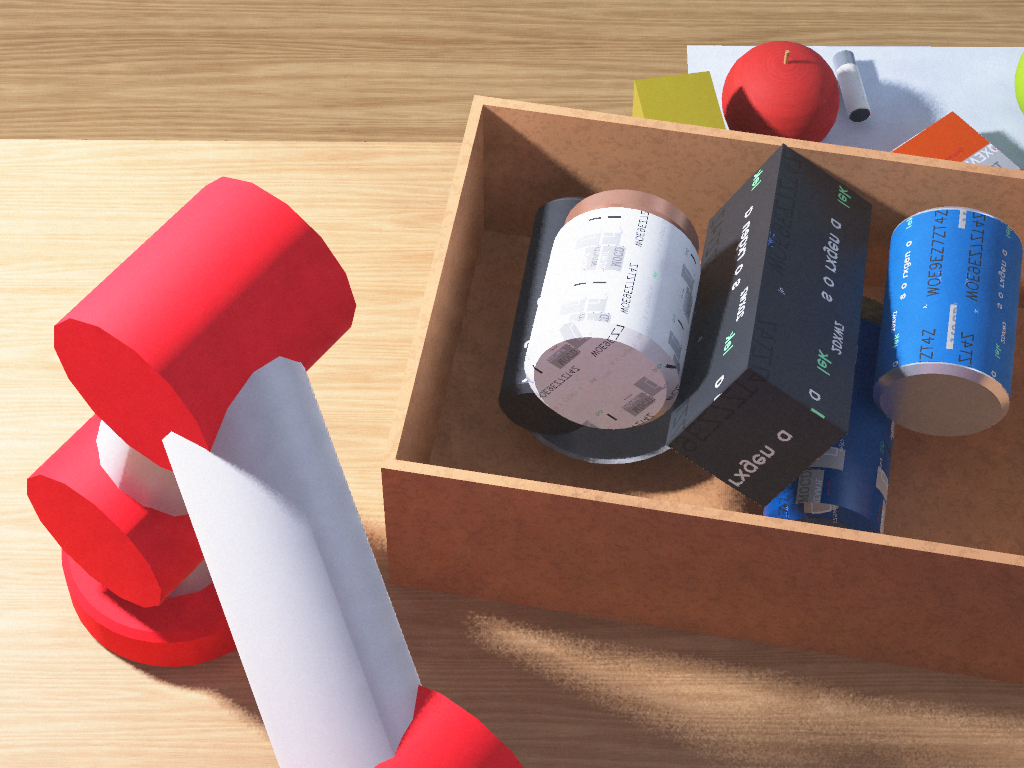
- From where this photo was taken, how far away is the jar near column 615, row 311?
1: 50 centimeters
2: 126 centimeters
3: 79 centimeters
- 2: 126 centimeters
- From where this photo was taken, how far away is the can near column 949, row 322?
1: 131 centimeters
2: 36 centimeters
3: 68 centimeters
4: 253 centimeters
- 1: 131 centimeters
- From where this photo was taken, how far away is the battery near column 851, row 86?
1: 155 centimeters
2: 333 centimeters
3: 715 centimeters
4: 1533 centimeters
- 1: 155 centimeters
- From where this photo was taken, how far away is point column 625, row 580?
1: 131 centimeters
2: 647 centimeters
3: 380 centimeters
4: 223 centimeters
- 1: 131 centimeters
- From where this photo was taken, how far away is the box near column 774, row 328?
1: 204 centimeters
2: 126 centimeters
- 2: 126 centimeters
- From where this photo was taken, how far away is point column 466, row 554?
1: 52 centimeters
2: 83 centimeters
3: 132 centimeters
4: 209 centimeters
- 3: 132 centimeters
